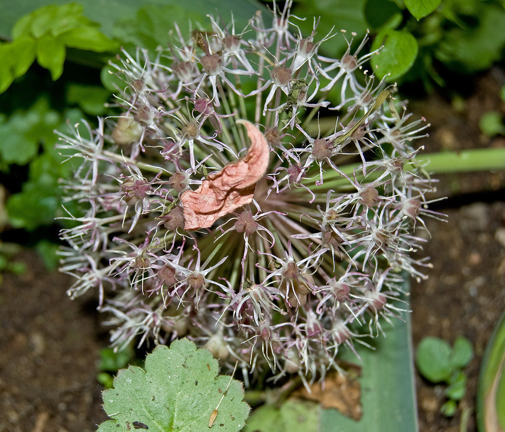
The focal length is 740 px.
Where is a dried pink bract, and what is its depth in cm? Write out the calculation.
Position in the image: (227, 185)
Endpoints: (186, 229), (267, 143)
Apparent size = √((267 − 186)² + (229 − 143)²) = 118 px
Real size ≈ 3.0 cm
Distance = focal length × real size / apparent size = 740 × 3.0 / 118 = 18.8 cm
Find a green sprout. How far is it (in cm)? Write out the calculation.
Position in the image: (446, 367)
Endpoints: (437, 338), (455, 412)
Apparent size = √((455 − 437)² + (412 − 338)²) = 76 px
Real size ≈ 2.8 cm
Distance = focal length × real size / apparent size = 740 × 2.8 / 76 = 27.3 cm
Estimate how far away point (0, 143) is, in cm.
25.5
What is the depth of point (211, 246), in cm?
20.6
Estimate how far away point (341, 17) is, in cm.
25.7
